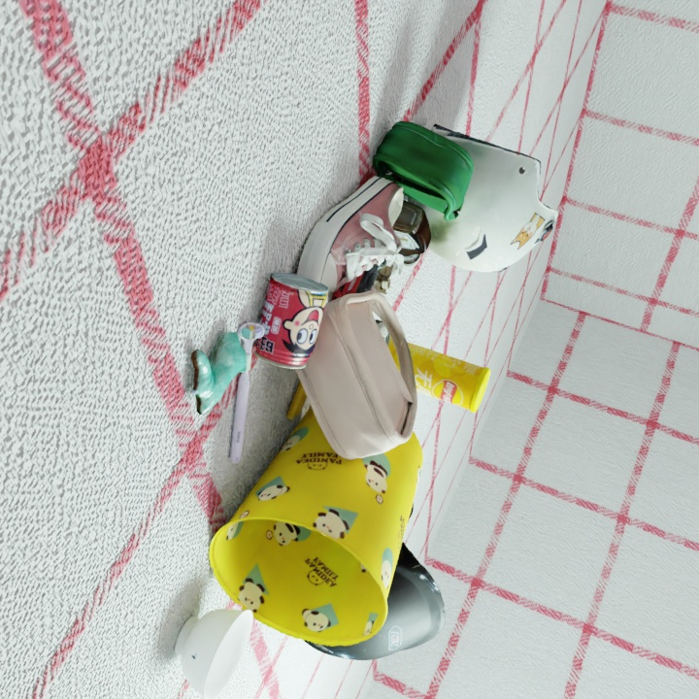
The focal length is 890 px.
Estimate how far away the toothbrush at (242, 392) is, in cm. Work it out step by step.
Edges: (256, 322), (230, 460)
Physical size parallel to the image plane ~ 15.7 cm
Apparent size = sqrt((256 - 230)**2 + (460 - 322)**2) = 140 px
Distance = focal length * physical size / apparent size = 890 * 15.7 / 140 = 99.8 cm
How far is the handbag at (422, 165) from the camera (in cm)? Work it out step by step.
Edges: (382, 138), (467, 191)
Physical size parallel to the image plane ~ 13.3 cm
Apparent size = sqrt((467 - 382)**2 + (191 - 138)**2) = 100 px
Distance = focal length * physical size / apparent size = 890 * 13.3 / 100 = 118.4 cm
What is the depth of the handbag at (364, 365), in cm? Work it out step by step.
Edges: (354, 293), (354, 460)
Physical size parallel to the image plane ~ 21.2 cm
Apparent size = 460 - 293 = 167 px
Distance = focal length * physical size / apparent size = 890 * 21.2 / 167 = 113.0 cm
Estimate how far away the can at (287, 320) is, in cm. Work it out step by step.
Edges: (302, 277), (276, 364)
Physical size parallel to the image plane ~ 10.2 cm
Apparent size = sqrt((302 - 276)**2 + (364 - 277)**2) = 91 px
Distance = focal length * physical size / apparent size = 890 * 10.2 / 91 = 99.8 cm
